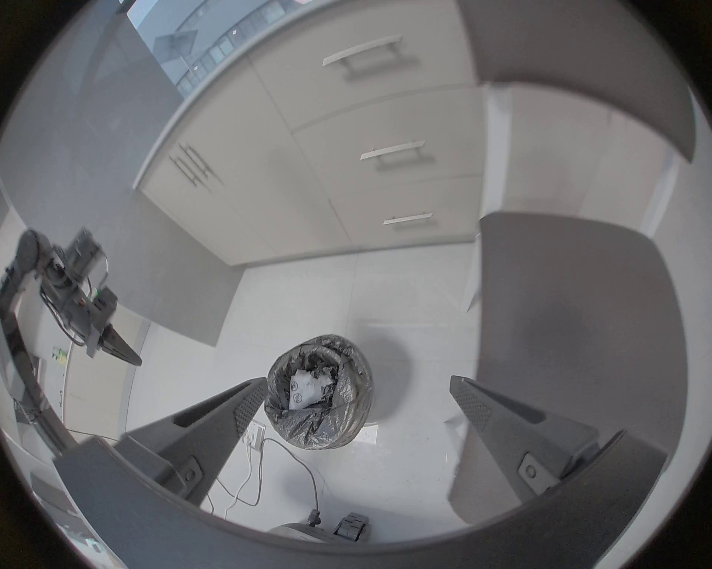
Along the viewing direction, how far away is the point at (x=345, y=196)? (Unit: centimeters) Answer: The camera is 54.7cm from the point at (x=345, y=196).
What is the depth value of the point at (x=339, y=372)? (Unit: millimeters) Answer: That's 377mm.
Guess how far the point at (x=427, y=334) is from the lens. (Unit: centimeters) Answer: Roughly 59.5cm.
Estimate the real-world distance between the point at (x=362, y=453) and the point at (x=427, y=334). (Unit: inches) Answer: Around 17.0in.
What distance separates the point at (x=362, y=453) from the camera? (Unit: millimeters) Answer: The point at (x=362, y=453) sits about 467mm away.
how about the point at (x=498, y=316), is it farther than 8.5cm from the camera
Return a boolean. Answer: True
